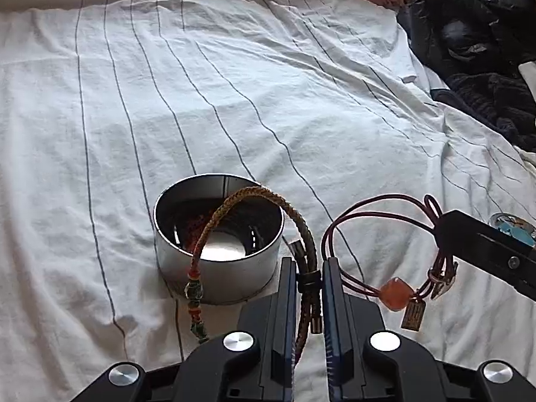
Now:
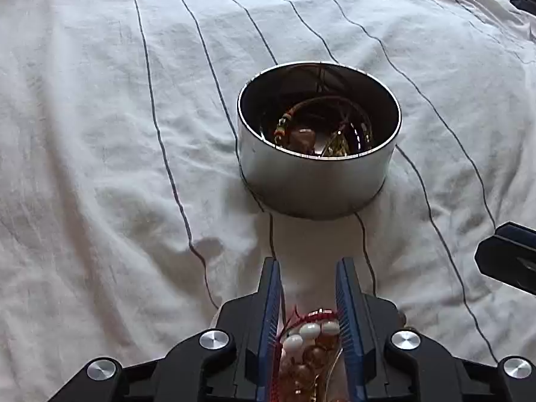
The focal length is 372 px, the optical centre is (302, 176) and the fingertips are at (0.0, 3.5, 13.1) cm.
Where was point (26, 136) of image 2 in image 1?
out of view
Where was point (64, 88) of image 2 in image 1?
[19, 178]
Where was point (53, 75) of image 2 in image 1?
[10, 164]
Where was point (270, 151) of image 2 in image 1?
[176, 252]
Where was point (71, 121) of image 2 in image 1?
[24, 210]
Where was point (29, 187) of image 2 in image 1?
out of view
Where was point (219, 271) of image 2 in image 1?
[134, 340]
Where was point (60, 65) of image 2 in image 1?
[15, 156]
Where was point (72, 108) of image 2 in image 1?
[25, 198]
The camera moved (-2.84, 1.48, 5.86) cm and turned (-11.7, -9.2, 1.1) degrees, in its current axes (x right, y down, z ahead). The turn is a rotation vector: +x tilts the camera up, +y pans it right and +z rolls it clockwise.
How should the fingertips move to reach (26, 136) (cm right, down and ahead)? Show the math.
In image 1: out of view, so can't triangulate
Estimated depth ≈ 18.9 cm
Right of the camera ≈ -17.7 cm
Down from the camera ≈ -2.5 cm
From the fingertips = (right, down, depth) - fingertips = (-17.7, -2.5, 18.9) - (0.0, 3.5, 13.1) = (-17.7, -6.0, 5.8) cm
Between the fingers? no
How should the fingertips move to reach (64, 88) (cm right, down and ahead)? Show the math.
In image 1: (19, 178)
Lens distortion: too large to triangulate
Estimated depth ≈ 22.2 cm
Right of the camera ≈ -17.1 cm
Down from the camera ≈ -6.3 cm
From the fingertips = (right, down, depth) - fingertips = (-17.1, -6.3, 22.2) - (0.0, 3.5, 13.1) = (-17.1, -9.8, 9.1) cm
Between the fingers? no
